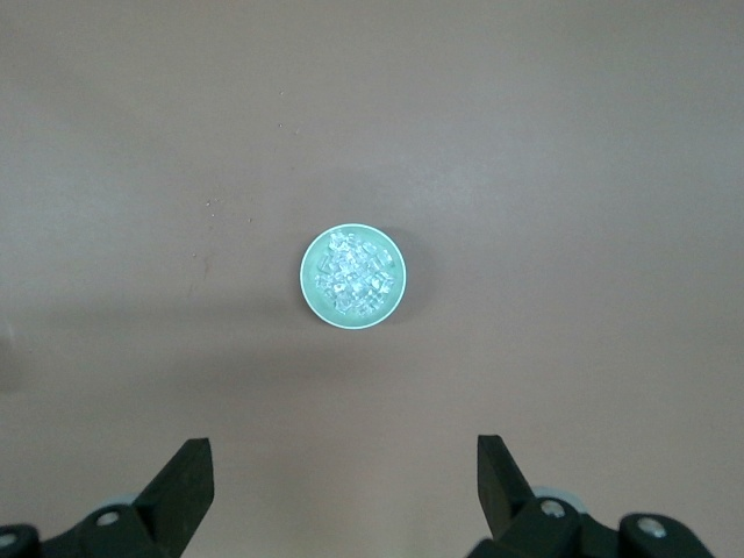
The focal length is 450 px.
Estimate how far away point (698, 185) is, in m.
0.61
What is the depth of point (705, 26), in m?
0.59
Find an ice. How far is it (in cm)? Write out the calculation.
Pixel: (355, 274)
Edges: (319, 260), (388, 292)
Apparent span = √((388 - 319)² + (292 - 260)²) = 76 px
Real span ≈ 10.2 cm
Depth = focal length · real span / apparent span = 450 · 10.2 / 76 = 60.4 cm
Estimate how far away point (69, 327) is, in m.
0.64
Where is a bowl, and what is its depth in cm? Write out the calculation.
Pixel: (313, 279)
Edges: (300, 276), (406, 276)
Apparent span = 406 - 300 = 106 px
Real span ≈ 13.8 cm
Depth = focal length · real span / apparent span = 450 · 13.8 / 106 = 58.6 cm
